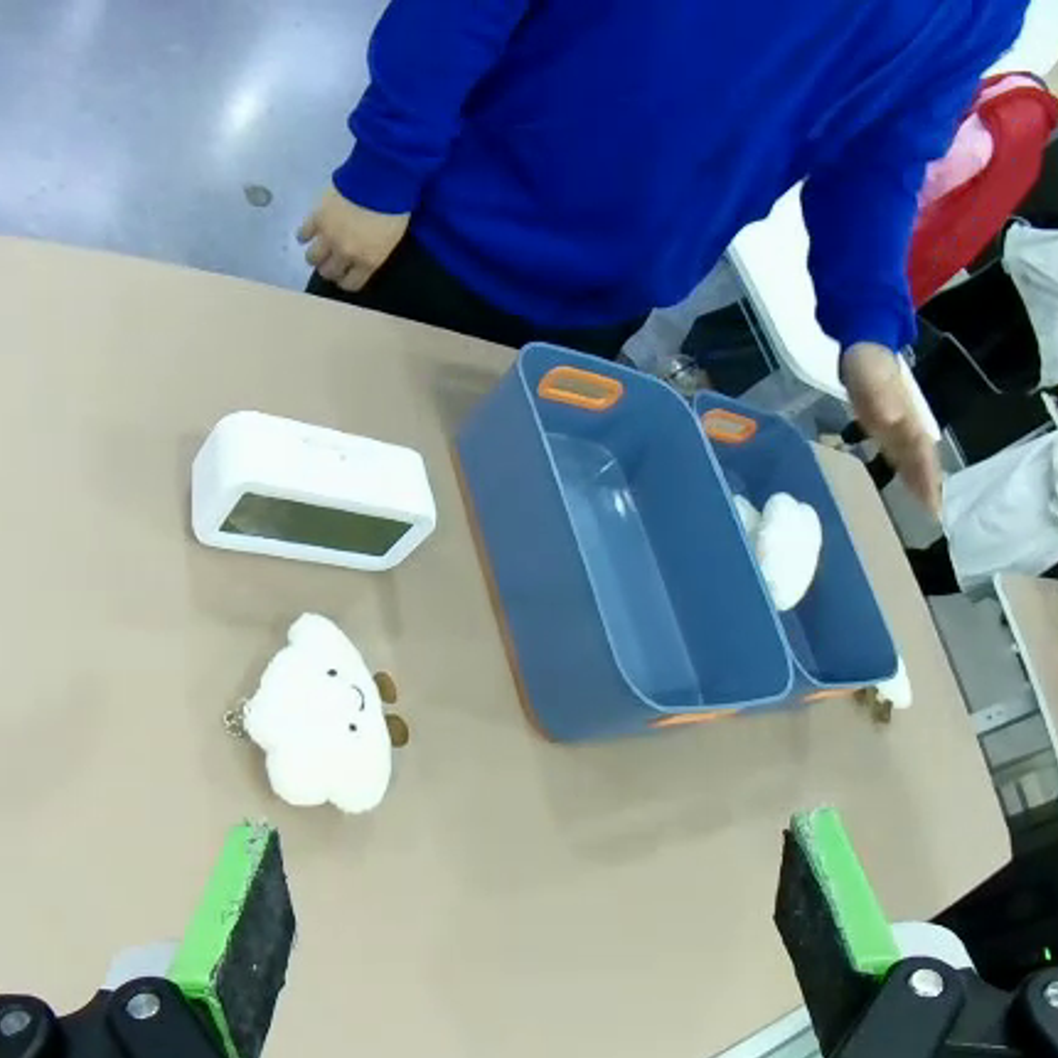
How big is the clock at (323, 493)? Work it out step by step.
Actual size ≈ 14.4 cm
Endpoints: (190, 473), (436, 510)
Apparent size = √((436 − 190)² + (510 − 473)²) = 249 px
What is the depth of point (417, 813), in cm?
50.4
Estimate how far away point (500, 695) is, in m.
0.584
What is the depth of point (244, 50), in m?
2.096
